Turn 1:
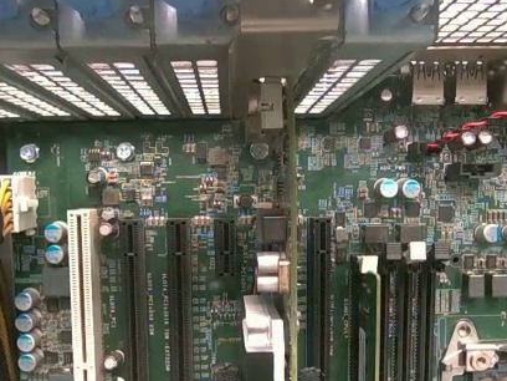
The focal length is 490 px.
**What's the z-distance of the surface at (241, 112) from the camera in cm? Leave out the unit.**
19.7

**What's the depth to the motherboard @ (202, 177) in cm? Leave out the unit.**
21.6

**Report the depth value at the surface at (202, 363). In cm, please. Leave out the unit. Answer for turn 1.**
21.5

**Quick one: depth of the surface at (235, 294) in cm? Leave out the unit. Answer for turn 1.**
21.6

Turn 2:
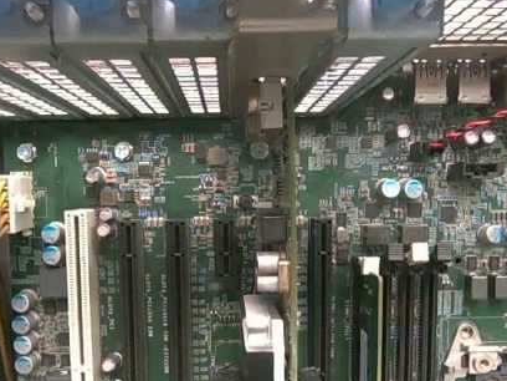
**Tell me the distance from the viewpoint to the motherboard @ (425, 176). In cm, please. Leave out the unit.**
21.8

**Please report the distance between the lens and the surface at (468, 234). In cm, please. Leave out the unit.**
21.8

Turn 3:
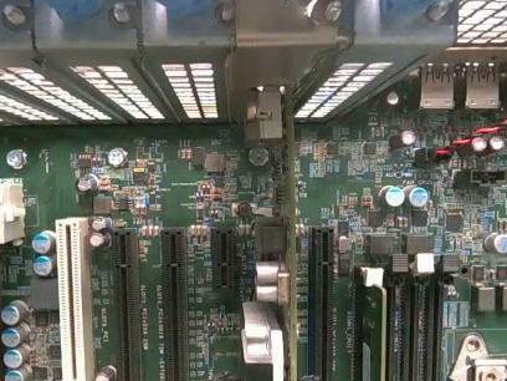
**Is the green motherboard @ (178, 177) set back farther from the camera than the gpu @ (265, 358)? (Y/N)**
Y

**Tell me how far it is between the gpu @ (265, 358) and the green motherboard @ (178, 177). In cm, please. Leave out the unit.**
9.7

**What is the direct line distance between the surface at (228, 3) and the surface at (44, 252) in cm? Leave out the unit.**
14.0

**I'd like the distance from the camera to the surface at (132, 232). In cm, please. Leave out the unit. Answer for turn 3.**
19.9

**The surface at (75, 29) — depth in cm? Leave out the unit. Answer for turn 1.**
10.7

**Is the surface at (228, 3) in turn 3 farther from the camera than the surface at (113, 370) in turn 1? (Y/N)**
N

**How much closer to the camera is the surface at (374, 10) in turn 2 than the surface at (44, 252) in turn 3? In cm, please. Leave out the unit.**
8.8

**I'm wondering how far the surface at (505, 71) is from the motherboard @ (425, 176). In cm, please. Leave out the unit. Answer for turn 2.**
5.0

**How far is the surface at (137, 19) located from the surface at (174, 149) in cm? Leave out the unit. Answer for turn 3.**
11.0

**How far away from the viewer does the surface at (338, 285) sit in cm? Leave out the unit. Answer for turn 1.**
21.8

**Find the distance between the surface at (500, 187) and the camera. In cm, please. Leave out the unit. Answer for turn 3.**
21.1

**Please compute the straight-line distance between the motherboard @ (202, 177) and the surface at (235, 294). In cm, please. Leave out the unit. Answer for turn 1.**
5.4

